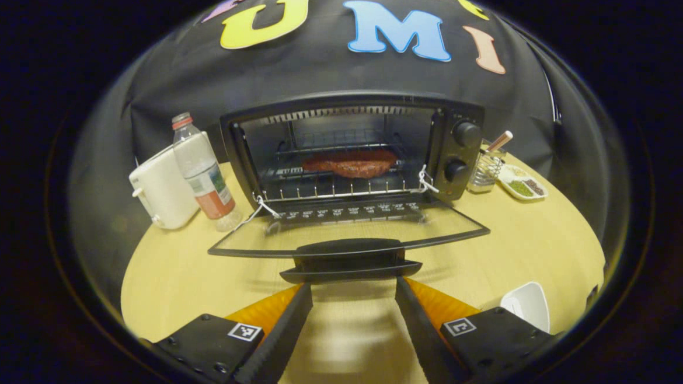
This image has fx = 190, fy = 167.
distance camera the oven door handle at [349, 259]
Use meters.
Depth: 0.128 m.
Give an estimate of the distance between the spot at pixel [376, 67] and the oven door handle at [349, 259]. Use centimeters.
approx 58.5 cm
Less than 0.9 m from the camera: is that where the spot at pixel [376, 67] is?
yep
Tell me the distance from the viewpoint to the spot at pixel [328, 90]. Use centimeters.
About 48.3 cm from the camera.
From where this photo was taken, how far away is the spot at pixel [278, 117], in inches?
Close to 8.1 in.
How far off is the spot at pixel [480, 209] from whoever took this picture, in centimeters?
27.9 cm or so.
